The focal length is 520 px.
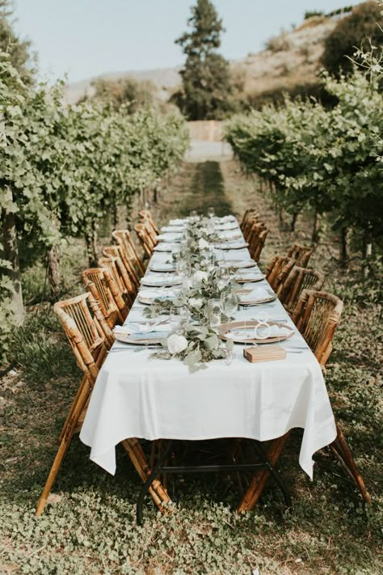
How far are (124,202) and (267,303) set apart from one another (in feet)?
20.0

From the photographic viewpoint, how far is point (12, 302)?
181 inches

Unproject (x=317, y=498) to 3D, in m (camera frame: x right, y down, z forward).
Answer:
(0.64, 1.07, 2.64)

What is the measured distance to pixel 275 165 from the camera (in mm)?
9062

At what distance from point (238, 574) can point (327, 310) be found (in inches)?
53.1

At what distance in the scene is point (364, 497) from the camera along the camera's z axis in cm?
259

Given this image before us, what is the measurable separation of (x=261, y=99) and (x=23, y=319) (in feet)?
149

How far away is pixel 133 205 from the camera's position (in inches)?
435

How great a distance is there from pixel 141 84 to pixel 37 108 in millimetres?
44491

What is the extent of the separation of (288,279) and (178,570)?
6.11 ft

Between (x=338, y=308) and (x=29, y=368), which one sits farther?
(x=29, y=368)

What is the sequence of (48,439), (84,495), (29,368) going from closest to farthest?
(84,495) → (48,439) → (29,368)

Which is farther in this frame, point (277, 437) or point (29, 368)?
point (29, 368)

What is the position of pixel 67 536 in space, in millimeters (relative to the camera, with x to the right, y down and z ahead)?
(-586, 1176, 2449)

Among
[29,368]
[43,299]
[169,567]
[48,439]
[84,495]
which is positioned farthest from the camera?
[43,299]

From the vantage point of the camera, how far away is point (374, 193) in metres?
4.26

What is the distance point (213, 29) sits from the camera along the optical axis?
54.2m

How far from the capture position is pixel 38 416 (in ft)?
11.7

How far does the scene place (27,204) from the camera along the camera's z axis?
4359mm

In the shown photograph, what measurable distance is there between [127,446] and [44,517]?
56cm

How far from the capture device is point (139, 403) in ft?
7.58

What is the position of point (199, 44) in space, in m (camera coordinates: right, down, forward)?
(0.88, -25.07, 53.59)

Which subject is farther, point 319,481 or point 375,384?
point 375,384
